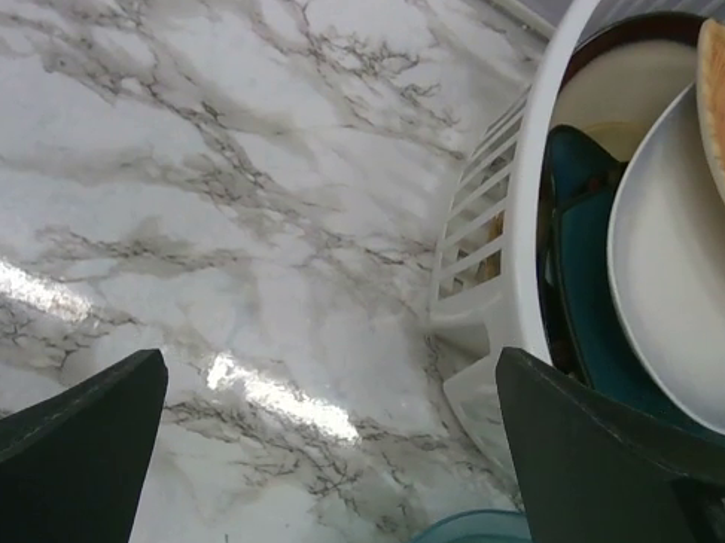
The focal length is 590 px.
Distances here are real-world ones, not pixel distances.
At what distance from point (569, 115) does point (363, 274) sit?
0.183 metres

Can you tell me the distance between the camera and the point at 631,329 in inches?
11.63

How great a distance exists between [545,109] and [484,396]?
164 millimetres

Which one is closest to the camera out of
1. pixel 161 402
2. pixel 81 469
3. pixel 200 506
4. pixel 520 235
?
pixel 81 469

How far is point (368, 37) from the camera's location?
45.1 centimetres

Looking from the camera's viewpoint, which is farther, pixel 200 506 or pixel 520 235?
pixel 200 506

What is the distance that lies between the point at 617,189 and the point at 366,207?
166 millimetres

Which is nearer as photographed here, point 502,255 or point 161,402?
point 161,402

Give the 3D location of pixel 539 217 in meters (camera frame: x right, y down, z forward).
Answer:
(0.100, -0.030, 0.333)

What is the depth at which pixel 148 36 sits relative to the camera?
0.395 metres

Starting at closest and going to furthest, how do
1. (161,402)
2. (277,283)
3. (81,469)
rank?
(81,469) < (161,402) < (277,283)

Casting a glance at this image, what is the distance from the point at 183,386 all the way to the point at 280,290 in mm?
87

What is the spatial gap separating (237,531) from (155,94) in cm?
28.8

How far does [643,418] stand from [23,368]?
0.343m

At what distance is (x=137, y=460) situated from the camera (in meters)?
0.129

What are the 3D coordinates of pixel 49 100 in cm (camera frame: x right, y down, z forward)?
(-19.8, -10.8, 36.7)

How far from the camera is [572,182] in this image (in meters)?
0.359

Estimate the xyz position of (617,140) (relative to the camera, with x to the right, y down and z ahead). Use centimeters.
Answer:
(17.4, -9.0, 40.4)

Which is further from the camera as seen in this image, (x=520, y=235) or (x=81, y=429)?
(x=520, y=235)

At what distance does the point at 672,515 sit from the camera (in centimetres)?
6.8

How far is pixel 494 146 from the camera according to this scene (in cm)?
38.0

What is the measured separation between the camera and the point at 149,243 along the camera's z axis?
0.370 m

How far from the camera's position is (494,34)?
0.491 meters
